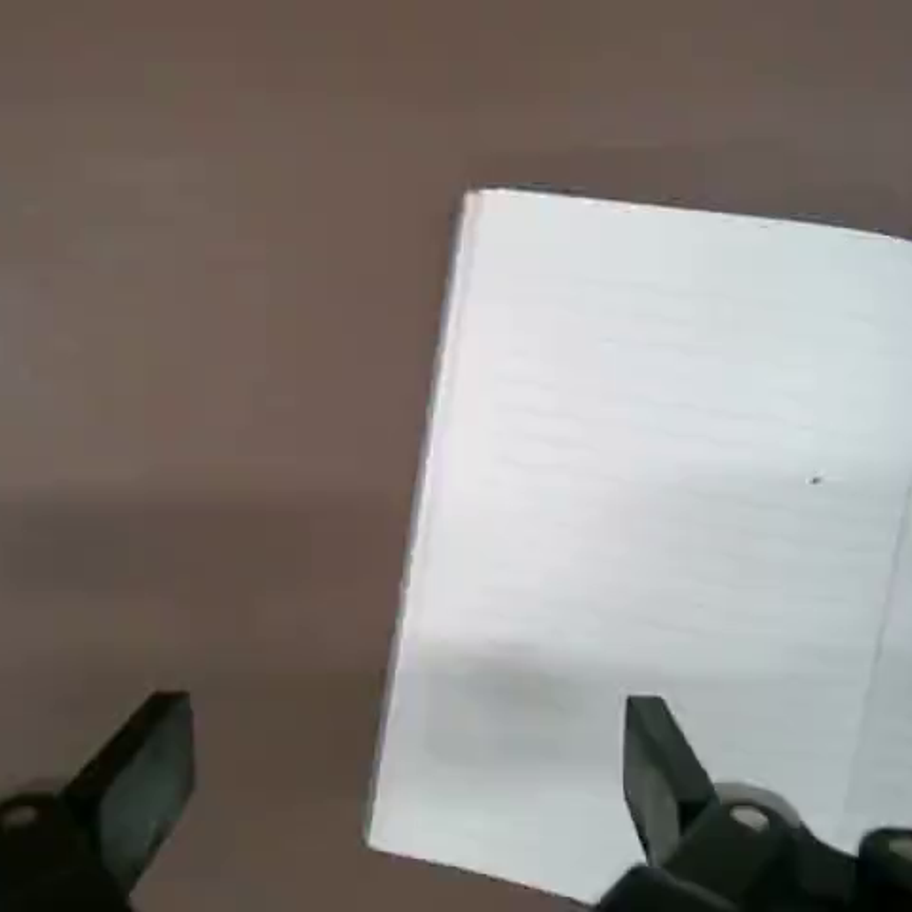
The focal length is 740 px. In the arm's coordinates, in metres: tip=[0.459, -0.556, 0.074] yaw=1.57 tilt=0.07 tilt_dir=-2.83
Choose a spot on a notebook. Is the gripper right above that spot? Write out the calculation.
Notebook: at (738, 483)
Where the gripper would land: (435, 613)
Offset right in the image: about 0.091 m
Offset up in the image: about 0.041 m
Image right, in the arm's axes = (cos(yaw), sin(yaw)) = (cos(1.57), sin(1.57)) = (0.001, 1.000)
Image up, in the arm's axes = (-sin(yaw), cos(yaw)) = (-1.000, 0.001)
Move = offset right * image right + offset up * image up = 0.091 * (0.001, 1.000) + 0.041 * (-1.000, 0.001) = (-0.041, 0.091) m
Target = tip + move = (0.459, -0.556) + (-0.041, 0.091) = (0.418, -0.465) m
Length of the move = sqrt((-0.041)^2 + 0.091^2) = 0.100 m
Lined up (within 0.02 m)? 0.100 >= 0.02, so no
